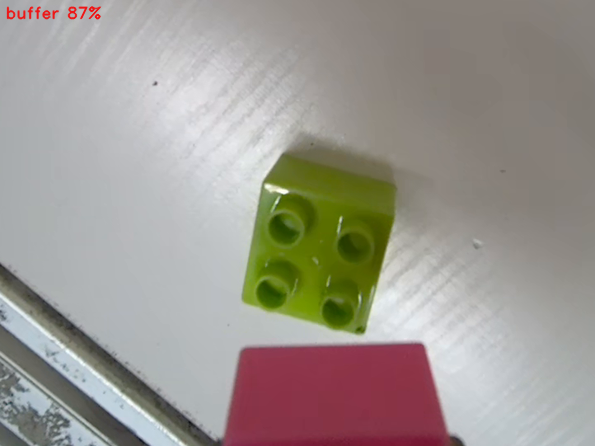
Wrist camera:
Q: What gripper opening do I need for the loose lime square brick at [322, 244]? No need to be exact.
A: Roughly 3 cm.
